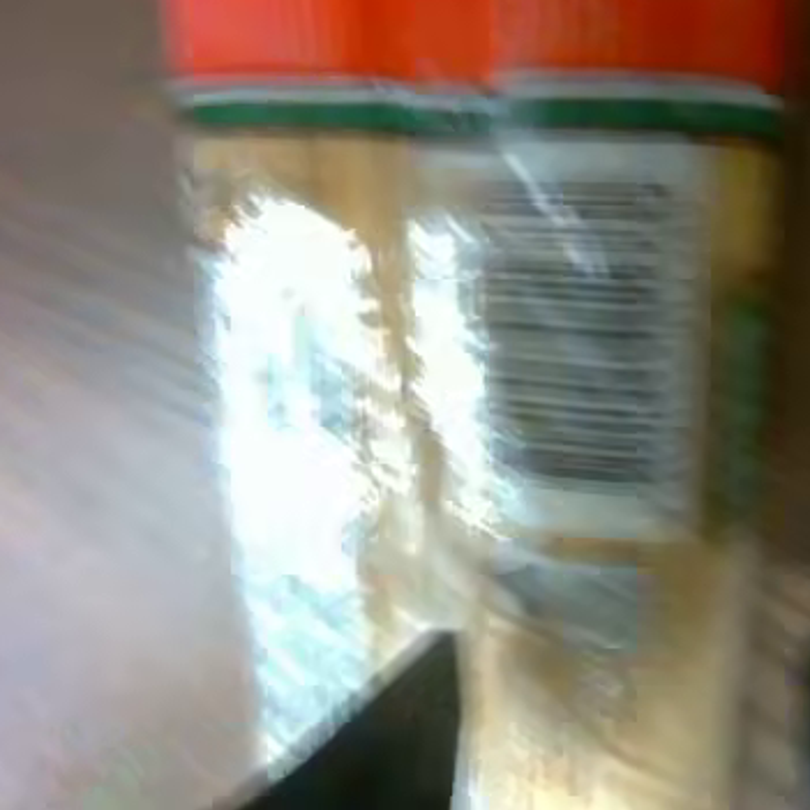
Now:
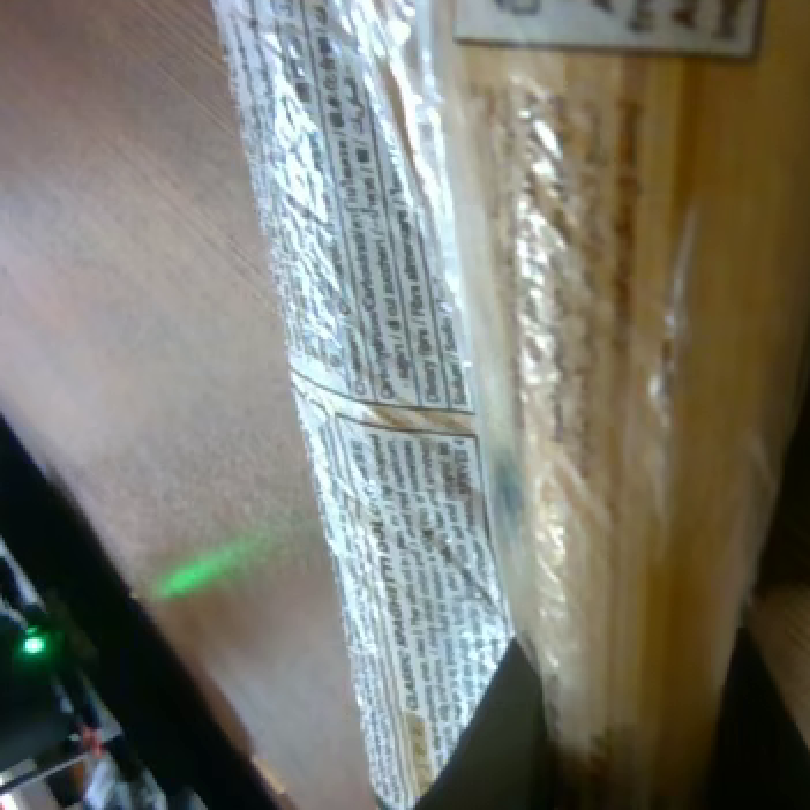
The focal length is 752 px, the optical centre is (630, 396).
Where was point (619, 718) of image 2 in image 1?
moved
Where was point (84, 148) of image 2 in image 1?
out of view
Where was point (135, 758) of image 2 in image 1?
out of view
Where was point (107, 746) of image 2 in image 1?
out of view
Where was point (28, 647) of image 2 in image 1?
out of view
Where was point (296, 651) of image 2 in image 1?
out of view
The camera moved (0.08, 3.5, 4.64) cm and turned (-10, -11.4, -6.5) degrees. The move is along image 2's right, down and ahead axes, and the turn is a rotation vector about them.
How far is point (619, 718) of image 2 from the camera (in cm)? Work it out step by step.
Match in image 1: it moved, so can't triangulate
Depth by eye ~ 6.5 cm
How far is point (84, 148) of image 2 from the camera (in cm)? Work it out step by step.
Match in image 1: out of view, so can't triangulate
Depth by eye ~ 21.7 cm
